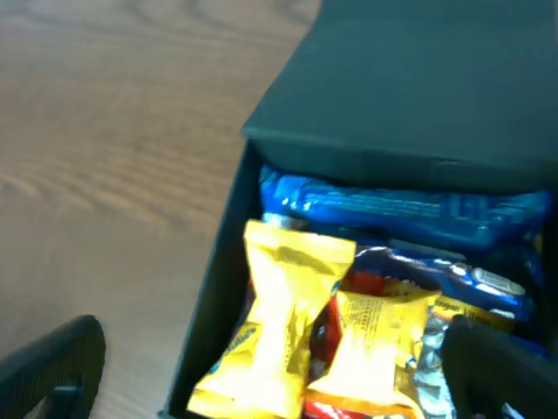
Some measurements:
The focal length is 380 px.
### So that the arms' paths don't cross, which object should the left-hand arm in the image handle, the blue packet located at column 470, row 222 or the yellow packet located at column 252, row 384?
the yellow packet

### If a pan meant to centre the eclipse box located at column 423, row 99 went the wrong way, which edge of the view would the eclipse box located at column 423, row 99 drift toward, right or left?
right

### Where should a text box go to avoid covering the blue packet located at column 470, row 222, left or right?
left

